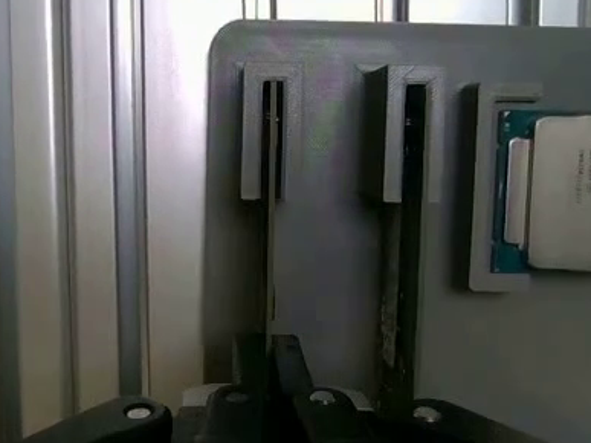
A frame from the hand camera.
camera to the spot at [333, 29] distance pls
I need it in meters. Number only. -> 0.173
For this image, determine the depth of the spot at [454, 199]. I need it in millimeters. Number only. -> 182
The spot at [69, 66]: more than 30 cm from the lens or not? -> No.
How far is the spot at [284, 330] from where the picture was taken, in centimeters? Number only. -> 18.0
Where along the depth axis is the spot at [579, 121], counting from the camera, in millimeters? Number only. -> 170
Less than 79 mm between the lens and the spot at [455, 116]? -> No.
